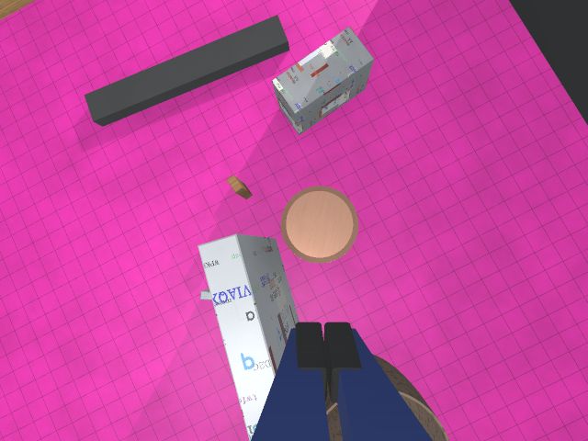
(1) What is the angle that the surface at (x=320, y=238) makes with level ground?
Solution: ~0 deg.
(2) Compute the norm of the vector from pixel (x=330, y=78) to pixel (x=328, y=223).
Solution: ~153mm.
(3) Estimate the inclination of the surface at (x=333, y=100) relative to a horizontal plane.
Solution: ~90 deg.
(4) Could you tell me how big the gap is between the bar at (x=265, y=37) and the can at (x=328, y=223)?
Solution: ~173mm.
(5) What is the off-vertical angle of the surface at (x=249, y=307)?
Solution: ~89 deg.
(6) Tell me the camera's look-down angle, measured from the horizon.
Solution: ~84 deg.
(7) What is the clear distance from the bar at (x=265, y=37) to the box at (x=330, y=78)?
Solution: ~47mm.
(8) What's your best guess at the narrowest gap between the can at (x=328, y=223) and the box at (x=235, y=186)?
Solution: ~55mm.
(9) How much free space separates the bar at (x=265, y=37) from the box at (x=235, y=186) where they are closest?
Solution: ~122mm.
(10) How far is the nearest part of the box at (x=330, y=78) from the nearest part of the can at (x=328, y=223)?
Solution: ~80mm.
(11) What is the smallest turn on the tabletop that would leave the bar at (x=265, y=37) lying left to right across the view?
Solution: ~21 deg.
